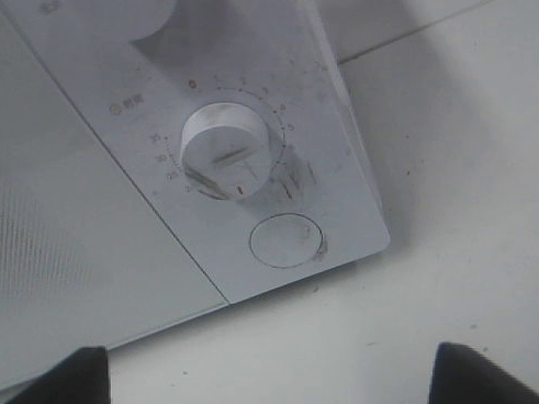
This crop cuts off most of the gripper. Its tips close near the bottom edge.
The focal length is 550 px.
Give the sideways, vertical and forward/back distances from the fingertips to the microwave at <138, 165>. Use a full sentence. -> The fingertips will meet the microwave at <138, 165> after a gripper-frame move of 5.3 centimeters left, 1.9 centimeters up and 13.0 centimeters forward.
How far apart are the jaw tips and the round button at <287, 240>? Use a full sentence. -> The round button at <287, 240> is located 14.9 centimeters from the end effector's fingertips.
